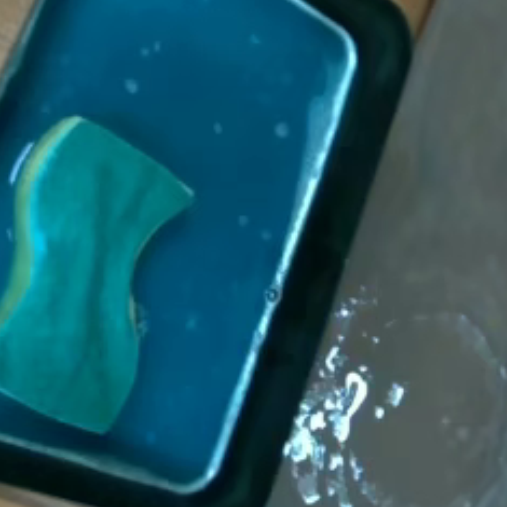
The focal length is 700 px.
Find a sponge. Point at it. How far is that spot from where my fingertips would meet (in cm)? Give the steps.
Where the fingertips would meet: at (162, 404), depth ≈ 9.5 cm
Sponge: at (50, 350), depth ≈ 30.0 cm
Ahead = object depth - fingertip depth = 30.0 - 9.5 = 20.5 cm
Right of the fingertips ≈ -5.0 cm
Down from the fingertips ≈ 4.9 cm
Total distance = √(ahead² + right² + down²) = √(20.5² + (-5.0)² + 4.9²) = 21.7 cm
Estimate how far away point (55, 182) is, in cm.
30.1
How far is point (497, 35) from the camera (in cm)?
44.4
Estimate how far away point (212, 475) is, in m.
0.331
